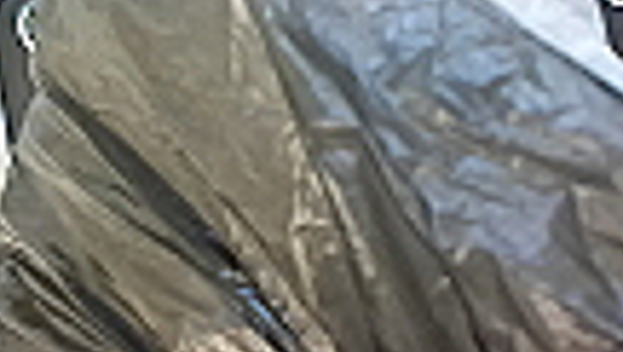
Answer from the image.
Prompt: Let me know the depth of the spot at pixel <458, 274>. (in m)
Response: Its depth is about 0.122 metres.

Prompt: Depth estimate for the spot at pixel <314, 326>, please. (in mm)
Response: The spot at pixel <314, 326> sits about 129 millimetres away.

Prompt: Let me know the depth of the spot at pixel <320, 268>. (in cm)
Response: Around 12.9 centimetres.

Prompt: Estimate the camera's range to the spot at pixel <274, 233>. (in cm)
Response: 13.2 centimetres from the camera.

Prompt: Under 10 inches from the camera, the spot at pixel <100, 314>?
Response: yes

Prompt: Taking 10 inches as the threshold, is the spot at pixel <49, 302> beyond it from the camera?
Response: no

